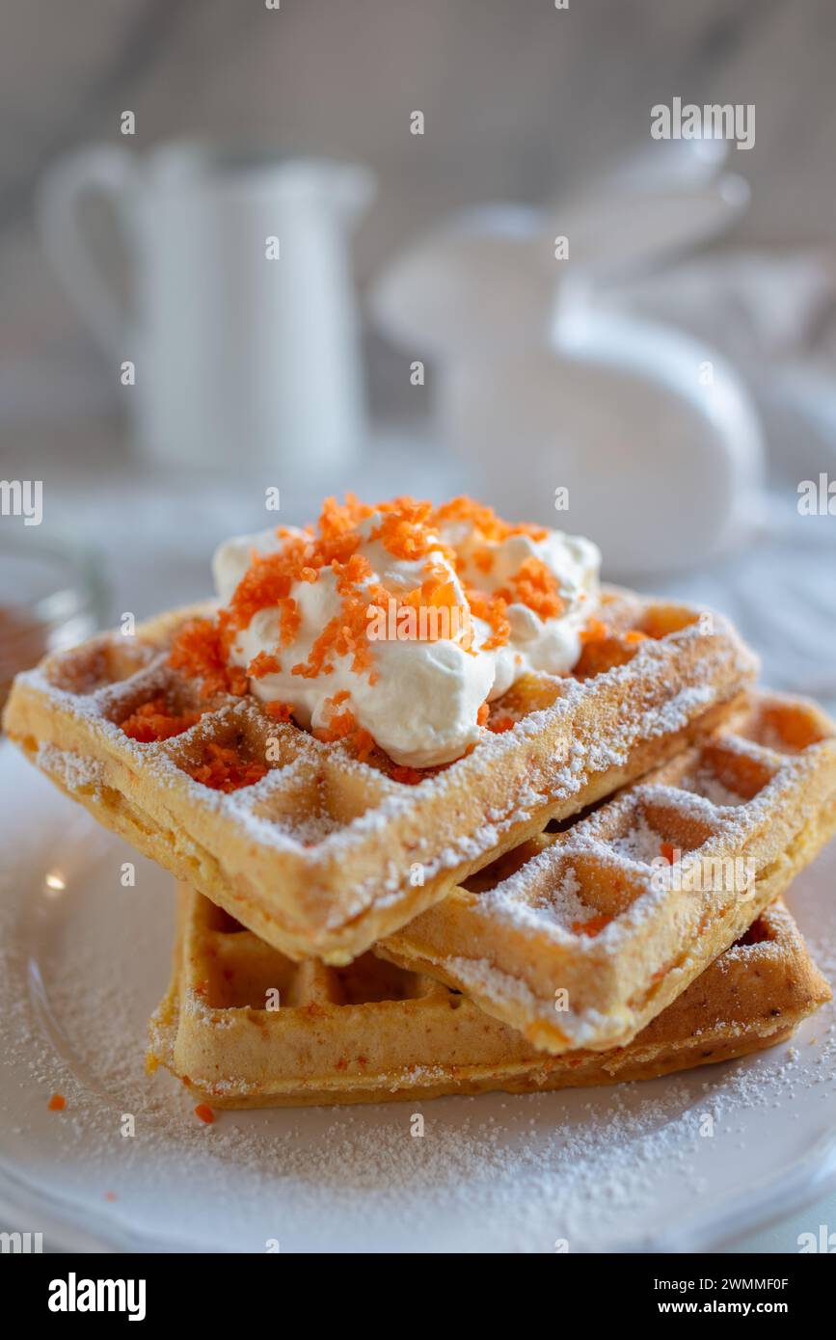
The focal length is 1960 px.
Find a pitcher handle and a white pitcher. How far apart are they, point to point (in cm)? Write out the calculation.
Pitcher handle: at (78, 247), depth ≈ 62.7 cm
White pitcher: at (223, 298), depth ≈ 61.0 cm
Difference across the image ≈ 5.2 cm
Depth difference = 62.7 − 61.0 = 1.7 cm
Total distance = √(difference across the image² + depth difference²) = √(5.2² + 1.7²) = 5.5 cm
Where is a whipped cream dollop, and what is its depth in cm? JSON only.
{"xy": [417, 669], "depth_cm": 37.3}
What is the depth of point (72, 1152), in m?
0.362
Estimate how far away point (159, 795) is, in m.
0.378
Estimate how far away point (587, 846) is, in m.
0.381
